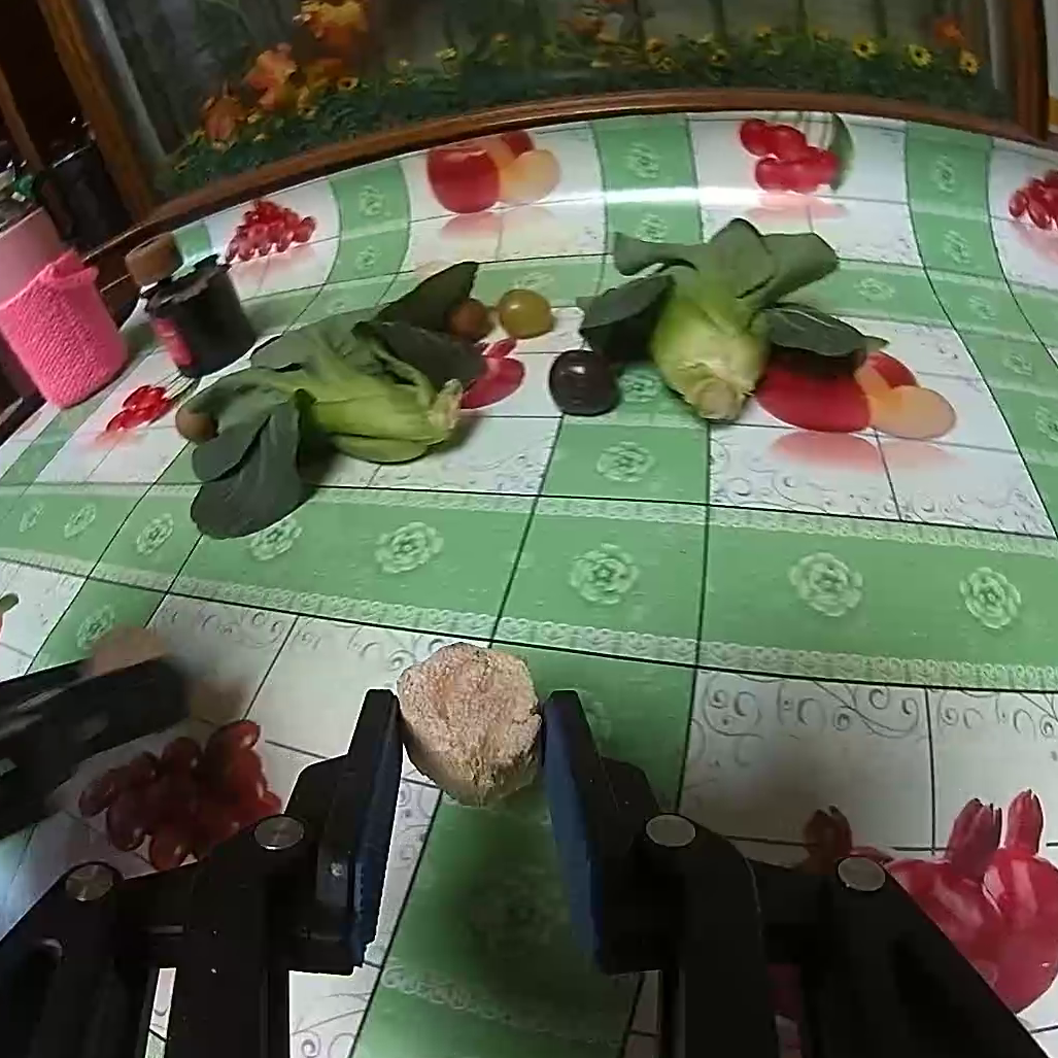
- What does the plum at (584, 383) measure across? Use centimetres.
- 2.7cm
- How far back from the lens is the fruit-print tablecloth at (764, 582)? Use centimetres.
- 17.2cm
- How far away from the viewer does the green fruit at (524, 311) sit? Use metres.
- 0.286m
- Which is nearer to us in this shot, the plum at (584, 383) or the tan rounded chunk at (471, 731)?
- The tan rounded chunk
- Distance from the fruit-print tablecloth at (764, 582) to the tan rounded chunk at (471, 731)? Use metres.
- 0.110m
